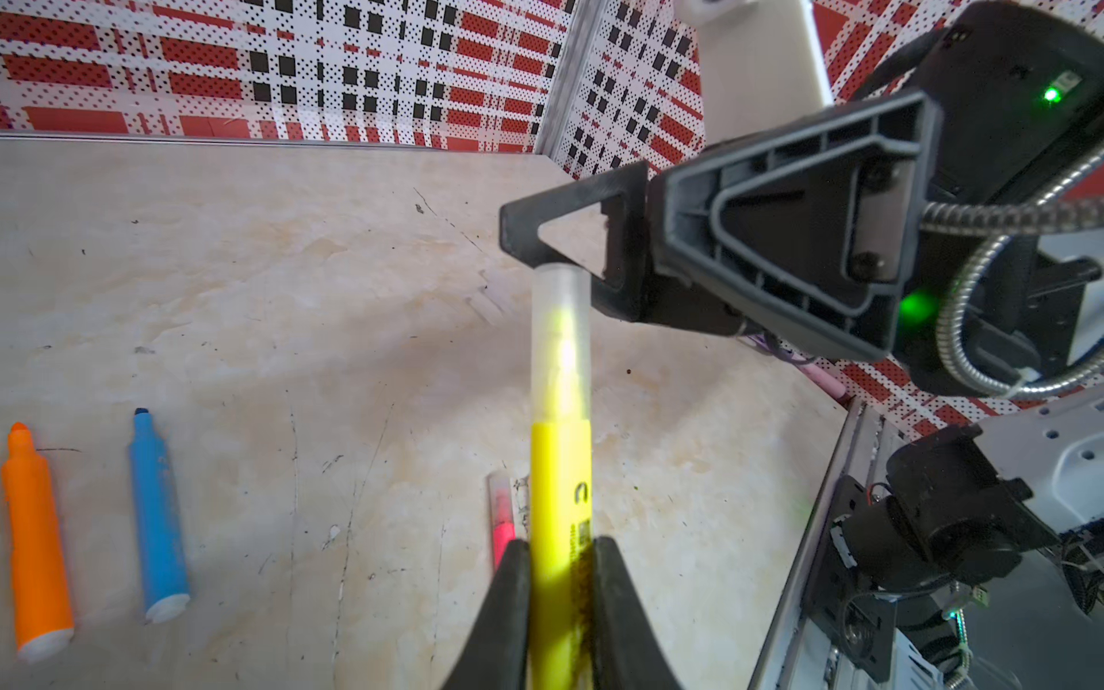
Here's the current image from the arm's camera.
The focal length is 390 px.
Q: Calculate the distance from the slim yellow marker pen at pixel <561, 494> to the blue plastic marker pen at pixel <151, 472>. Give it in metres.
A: around 0.265 metres
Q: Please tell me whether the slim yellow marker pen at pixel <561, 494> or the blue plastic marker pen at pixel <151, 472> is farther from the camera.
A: the blue plastic marker pen
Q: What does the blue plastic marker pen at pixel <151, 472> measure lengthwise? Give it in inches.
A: around 4.6 inches
